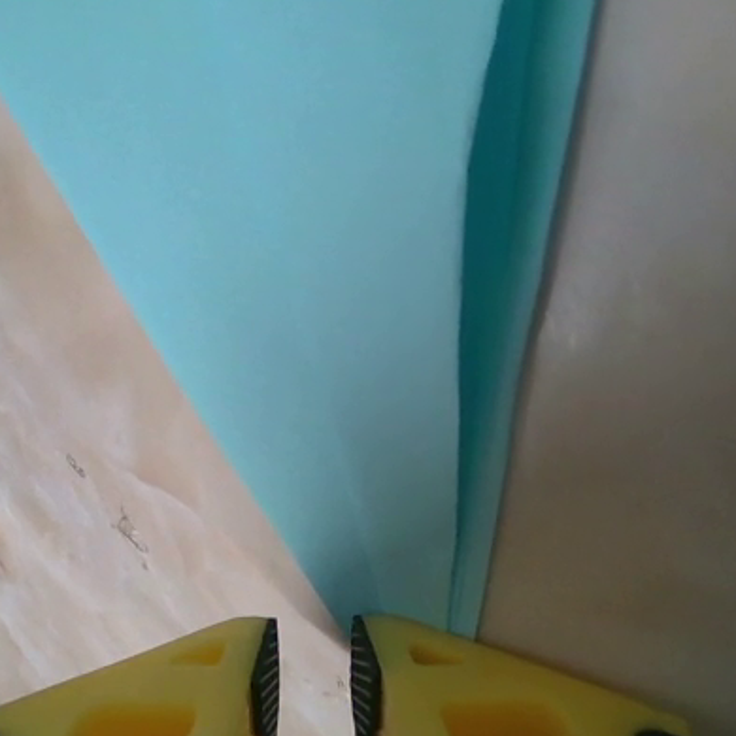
Q: Along the gripper's axis, how far is the creased turquoise-blue paper near 242,91 ahead of the jaws in millimetres?
A: 14 millimeters
Q: Determine the left-right offset of the creased turquoise-blue paper near 242,91 from the fingertips. Report lengths in millimetres.
A: left 8 millimeters
